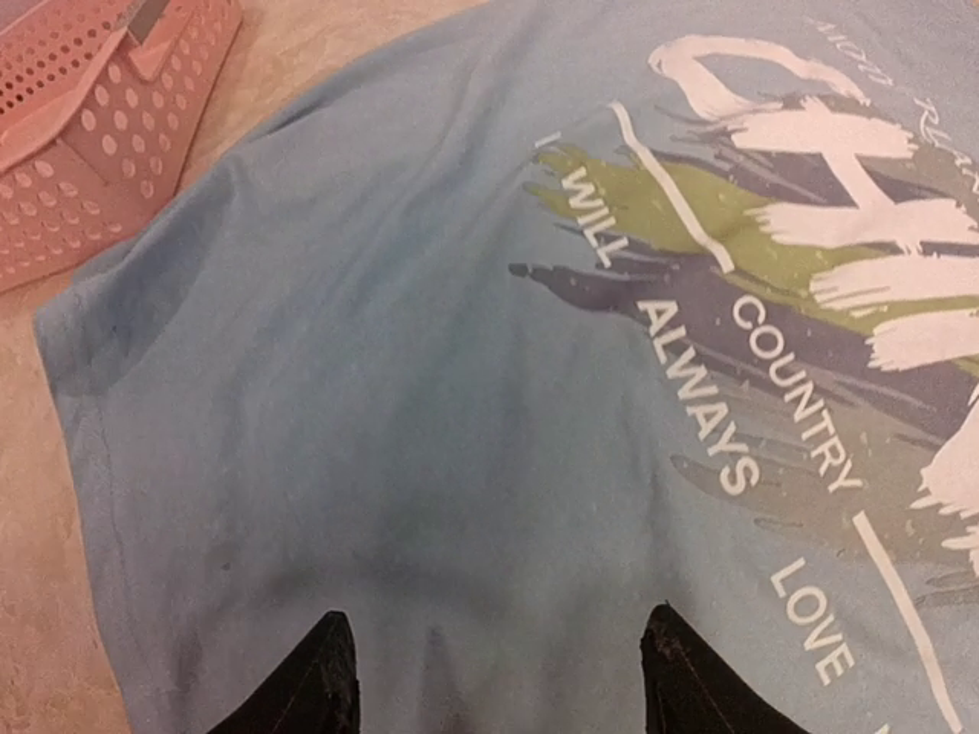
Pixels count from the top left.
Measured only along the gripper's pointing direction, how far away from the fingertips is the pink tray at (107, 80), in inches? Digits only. 5.1
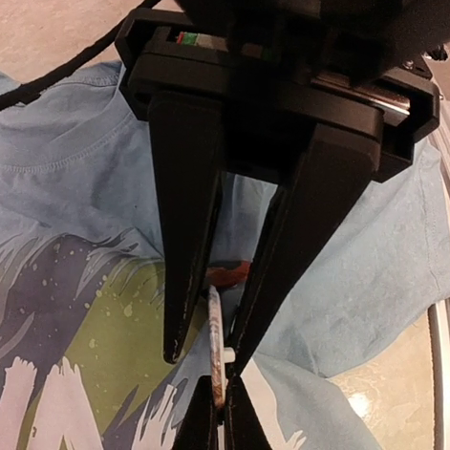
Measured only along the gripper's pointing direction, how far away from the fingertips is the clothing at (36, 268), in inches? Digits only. 3.2
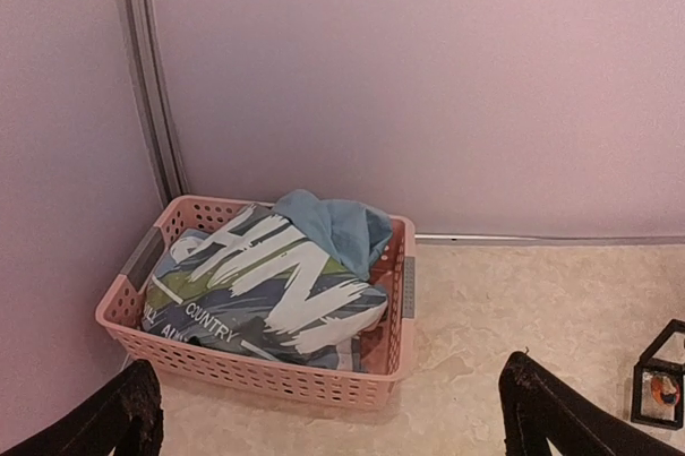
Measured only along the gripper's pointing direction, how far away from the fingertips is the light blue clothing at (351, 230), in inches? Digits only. 11.8
